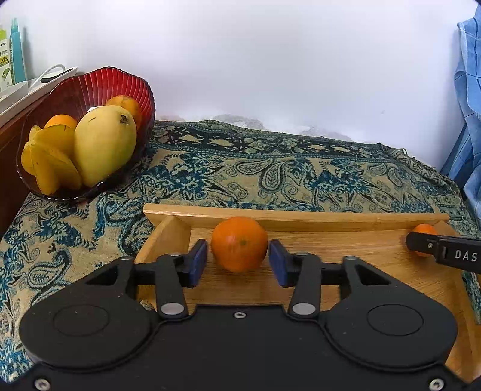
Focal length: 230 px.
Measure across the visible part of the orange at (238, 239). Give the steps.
Physical span ≈ 4.2 cm
Opposite edges: (238, 216), (238, 273)
Apparent span = 273 - 216 = 57 px
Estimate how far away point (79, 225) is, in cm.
19.4
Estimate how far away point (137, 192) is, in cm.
23.5
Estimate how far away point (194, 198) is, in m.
0.235
